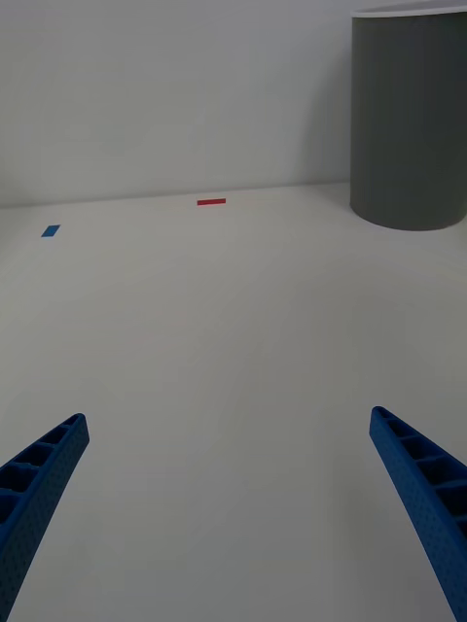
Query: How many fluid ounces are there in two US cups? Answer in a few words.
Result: 16 fluid ounces
Query: What distance separates the gray bin at (410,127) from the camera? Give it in cm.
Result: Its depth is about 41 centimetres.
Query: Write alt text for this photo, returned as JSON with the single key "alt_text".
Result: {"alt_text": "View between two blue gripper fingers of a mostly empty white surface, with small blue and red marks toward the back and a gray container at the upper right."}
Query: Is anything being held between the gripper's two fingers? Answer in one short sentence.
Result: No, the space between the fingers is empty.
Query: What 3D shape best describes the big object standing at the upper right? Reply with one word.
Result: Cylinder
